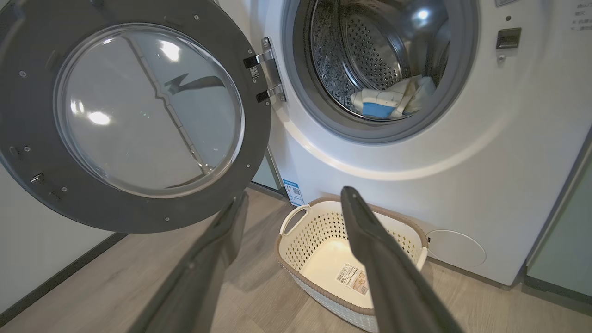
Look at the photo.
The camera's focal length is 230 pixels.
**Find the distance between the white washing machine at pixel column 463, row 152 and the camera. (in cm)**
33.0 centimetres

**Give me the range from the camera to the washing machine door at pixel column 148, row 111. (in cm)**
36.3 centimetres

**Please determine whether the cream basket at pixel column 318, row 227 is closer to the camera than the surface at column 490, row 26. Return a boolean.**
false

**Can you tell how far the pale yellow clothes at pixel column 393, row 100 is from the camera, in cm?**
45.5 centimetres

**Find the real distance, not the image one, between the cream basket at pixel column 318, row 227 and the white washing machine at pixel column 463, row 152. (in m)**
0.378 metres

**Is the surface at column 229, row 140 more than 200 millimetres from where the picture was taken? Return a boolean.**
true

